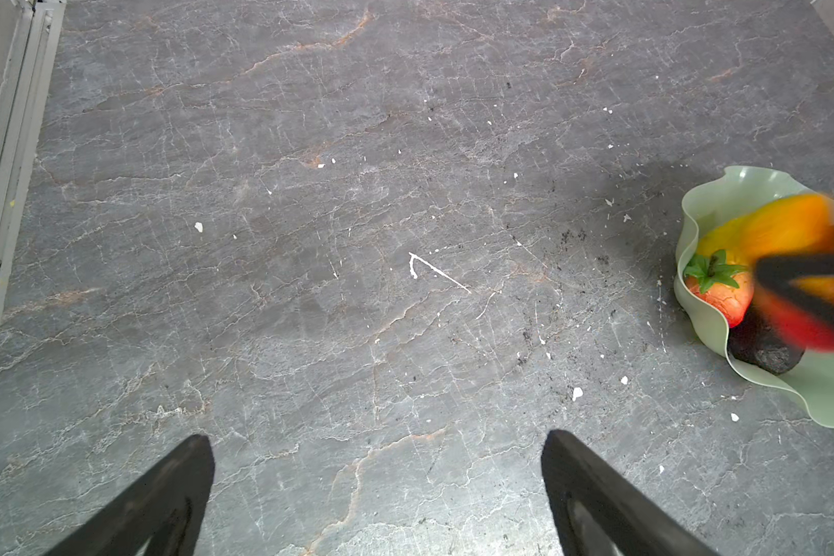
depth to the mint-green fruit bowl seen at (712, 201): 35 cm
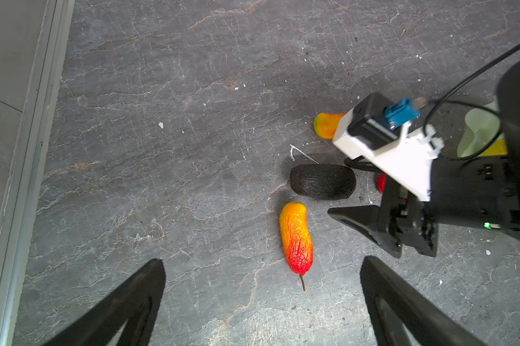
depth to the yellow-orange toy fruit seen at (326, 123): 29 cm
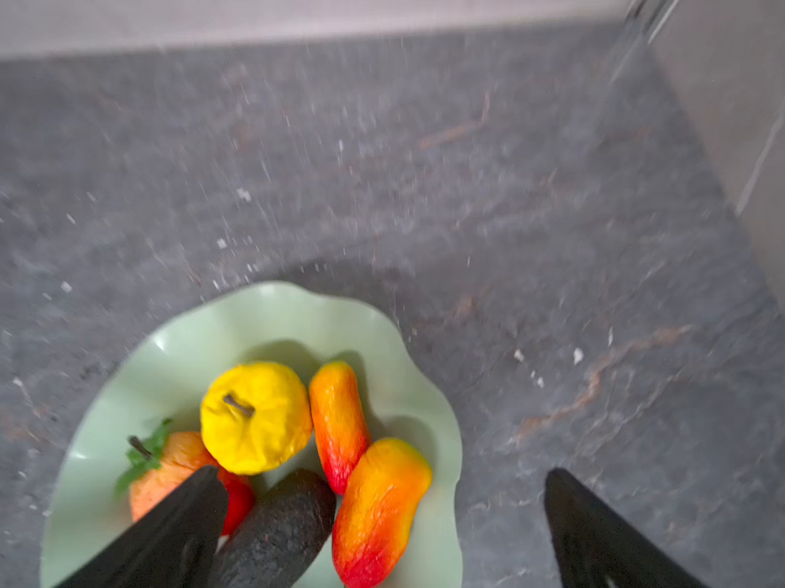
depth to the mint-green fruit bowl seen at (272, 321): 23 cm
